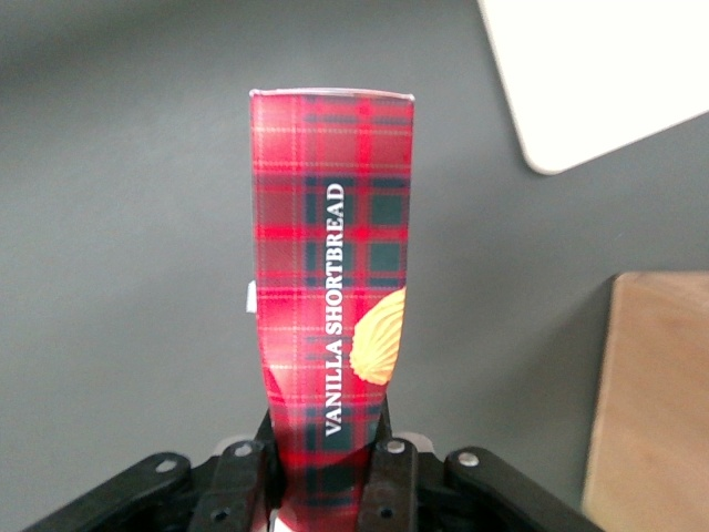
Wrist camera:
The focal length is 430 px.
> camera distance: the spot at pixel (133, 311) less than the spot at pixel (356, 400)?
no
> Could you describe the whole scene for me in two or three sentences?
A black gripper is at the bottom of the view, with a red tartan package of vanilla shortbread between its fingers. Behind it is a plain grey surface. A white object with a rounded corner is at the top right, and a light wooden piece is at the lower right.
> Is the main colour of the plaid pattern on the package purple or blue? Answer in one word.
Red
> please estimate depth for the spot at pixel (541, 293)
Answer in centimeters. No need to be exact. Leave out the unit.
54
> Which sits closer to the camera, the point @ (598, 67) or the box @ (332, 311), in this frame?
box
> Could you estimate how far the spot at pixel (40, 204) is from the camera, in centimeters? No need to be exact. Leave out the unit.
48
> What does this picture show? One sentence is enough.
It shows a red tartan vanilla shortbread package between the black fingers of a gripper, against a grey surface.
